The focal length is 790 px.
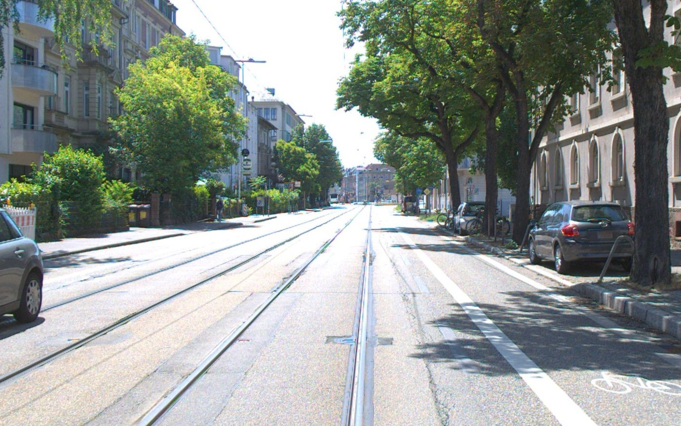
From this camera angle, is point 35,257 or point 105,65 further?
point 105,65

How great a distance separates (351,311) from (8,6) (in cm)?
1591

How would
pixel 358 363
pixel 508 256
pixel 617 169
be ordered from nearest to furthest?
pixel 358 363, pixel 508 256, pixel 617 169

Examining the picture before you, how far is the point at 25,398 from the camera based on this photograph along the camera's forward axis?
20.9 ft

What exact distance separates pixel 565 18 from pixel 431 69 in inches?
338

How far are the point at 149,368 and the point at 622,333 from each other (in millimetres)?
5494

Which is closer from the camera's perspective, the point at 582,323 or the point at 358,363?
the point at 358,363

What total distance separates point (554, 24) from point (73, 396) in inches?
727

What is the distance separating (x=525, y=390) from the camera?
250 inches

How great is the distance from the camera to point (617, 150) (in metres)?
28.7

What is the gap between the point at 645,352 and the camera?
324 inches

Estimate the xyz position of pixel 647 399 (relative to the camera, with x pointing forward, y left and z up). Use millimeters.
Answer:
(6129, -2414, -1397)

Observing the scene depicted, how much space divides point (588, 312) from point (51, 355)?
22.9 ft

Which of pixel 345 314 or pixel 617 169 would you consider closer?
pixel 345 314

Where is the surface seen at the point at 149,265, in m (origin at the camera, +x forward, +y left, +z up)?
(18.67, 4.41, -1.15)

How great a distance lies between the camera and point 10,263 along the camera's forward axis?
31.5 feet

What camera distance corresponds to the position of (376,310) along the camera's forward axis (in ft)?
35.7

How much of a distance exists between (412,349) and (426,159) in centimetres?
5903

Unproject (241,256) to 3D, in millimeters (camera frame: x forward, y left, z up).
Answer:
(21083, 2601, -1091)

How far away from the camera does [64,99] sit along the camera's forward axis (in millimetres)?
45450

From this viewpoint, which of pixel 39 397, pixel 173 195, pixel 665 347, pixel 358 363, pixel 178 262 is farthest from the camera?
pixel 173 195

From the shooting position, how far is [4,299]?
9.41m

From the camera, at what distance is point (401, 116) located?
143ft
